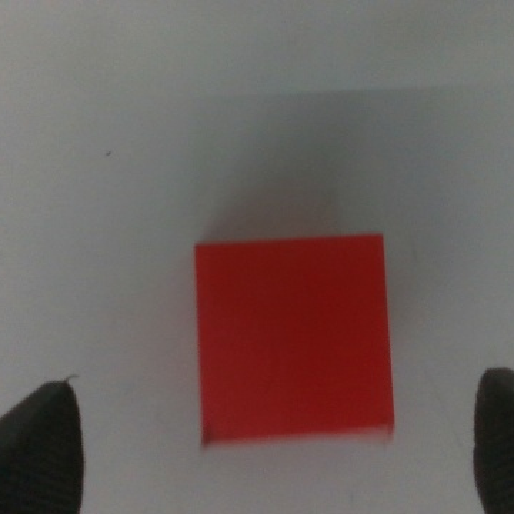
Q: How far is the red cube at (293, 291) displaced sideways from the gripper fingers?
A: right: 0.5cm
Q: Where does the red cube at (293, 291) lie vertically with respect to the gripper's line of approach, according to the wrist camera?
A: up: 0.5cm
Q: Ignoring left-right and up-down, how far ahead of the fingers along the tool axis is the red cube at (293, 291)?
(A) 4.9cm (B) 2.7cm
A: (A)
